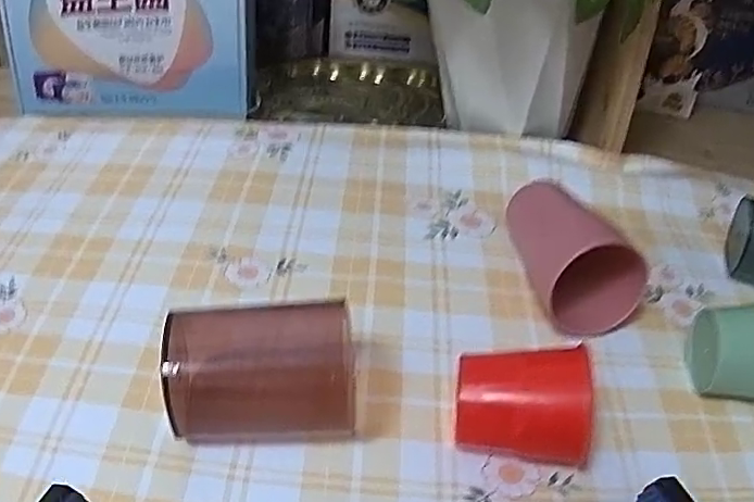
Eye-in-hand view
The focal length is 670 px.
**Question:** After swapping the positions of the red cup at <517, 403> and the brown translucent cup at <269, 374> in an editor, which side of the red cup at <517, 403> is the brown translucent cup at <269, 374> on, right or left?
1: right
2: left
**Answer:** 1

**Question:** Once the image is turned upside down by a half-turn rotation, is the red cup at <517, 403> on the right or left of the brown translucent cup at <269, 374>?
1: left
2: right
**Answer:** 1

